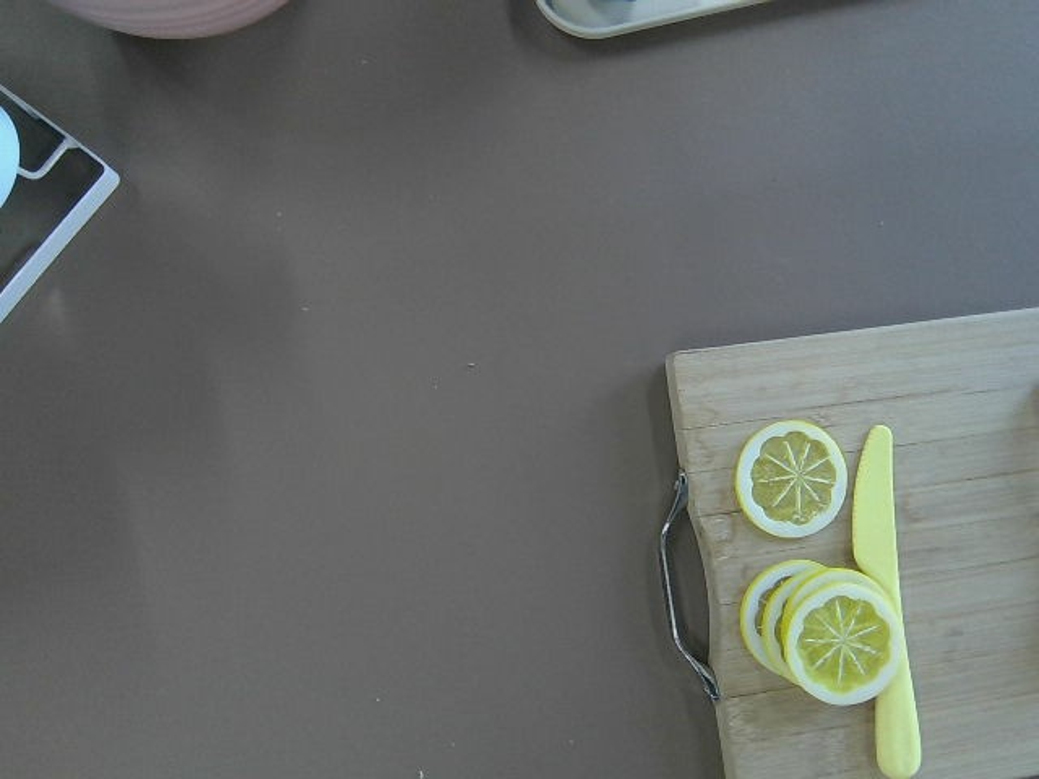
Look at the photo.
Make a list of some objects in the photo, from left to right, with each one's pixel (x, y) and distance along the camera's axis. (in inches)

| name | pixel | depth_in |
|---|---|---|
| light blue dish | [8, 138] | 12.1 |
| lemon slice | [752, 606] | 14.6 |
| lemon slice | [773, 611] | 14.5 |
| lemon slice | [791, 477] | 14.9 |
| lemon slice | [825, 576] | 14.4 |
| lemon slice | [843, 641] | 14.2 |
| yellow knife | [874, 521] | 14.9 |
| wooden cutting board | [958, 400] | 15.6 |

